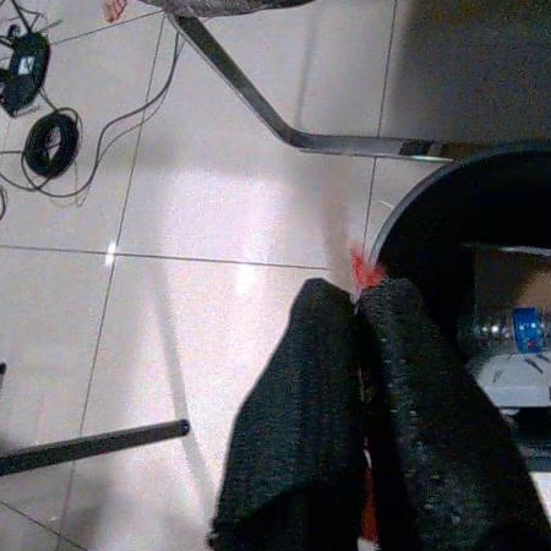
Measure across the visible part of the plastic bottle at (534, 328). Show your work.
Actual span ~ 4.7 cm
Opposite edges: (534, 308), (536, 352)
Apparent span = sqrt((536 - 534)**2 + (352 - 308)**2) = 44 px
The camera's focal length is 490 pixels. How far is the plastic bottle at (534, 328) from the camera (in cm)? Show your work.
Depth = focal length * actual span / apparent span = 490 * 4.7 / 44 = 52.3 cm
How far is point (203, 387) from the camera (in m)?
0.81
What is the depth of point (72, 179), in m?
1.10
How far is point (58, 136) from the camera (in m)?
1.15
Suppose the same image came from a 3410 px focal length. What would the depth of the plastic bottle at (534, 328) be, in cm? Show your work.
Depth = focal length * actual span / apparent span = 3410 * 4.7 / 44 = 364.2 cm
